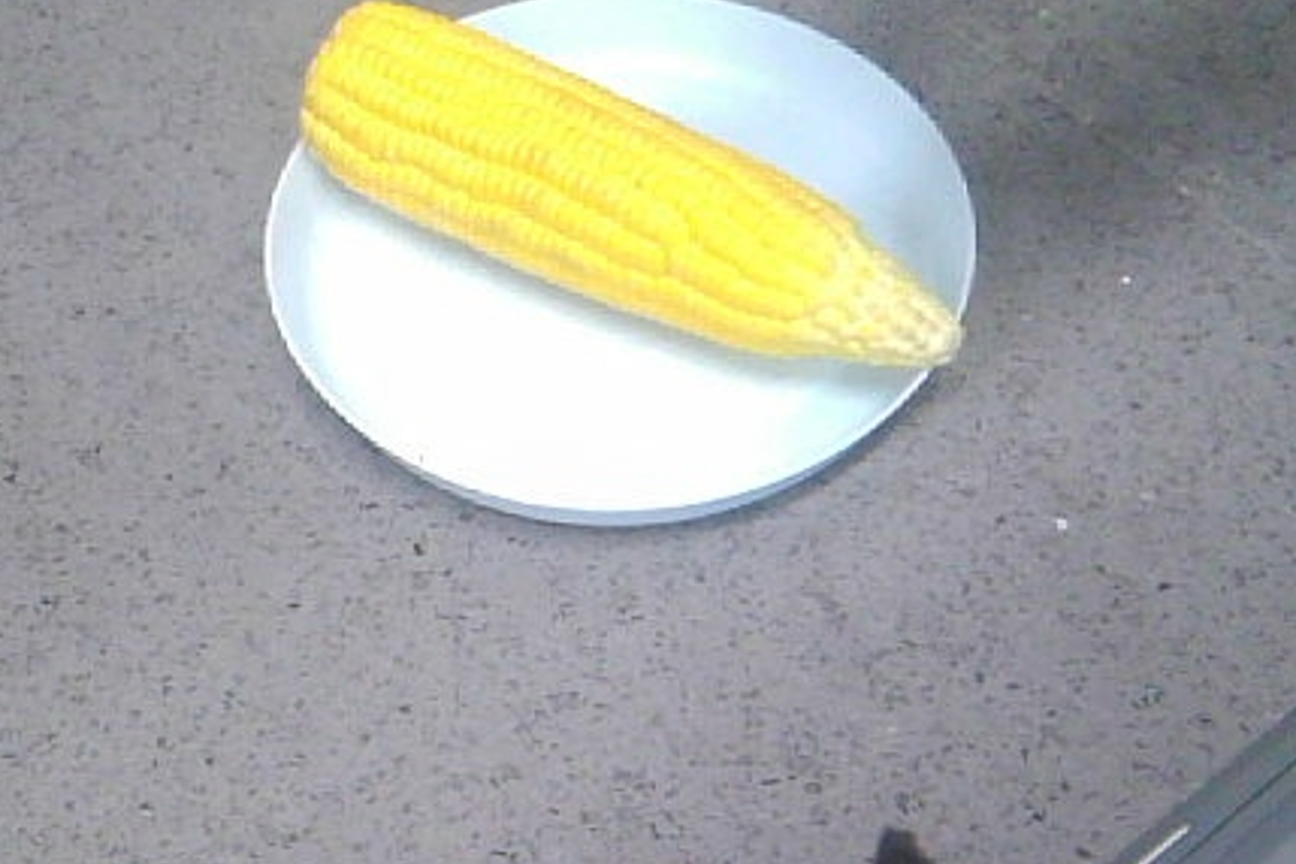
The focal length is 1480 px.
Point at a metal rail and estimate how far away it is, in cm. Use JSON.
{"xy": [1200, 862], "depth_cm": 31.3}
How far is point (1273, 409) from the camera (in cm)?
37.2
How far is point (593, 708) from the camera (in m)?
0.34
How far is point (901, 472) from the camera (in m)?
0.37
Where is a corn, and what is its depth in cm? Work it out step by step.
Location: (611, 209)
Endpoints: (312, 62), (950, 352)
Apparent size = √((950 − 312)² + (352 − 62)²) = 701 px
Actual size ≈ 17.8 cm
Distance from the camera = focal length × actual size / apparent size = 1480 × 17.8 / 701 = 37.6 cm
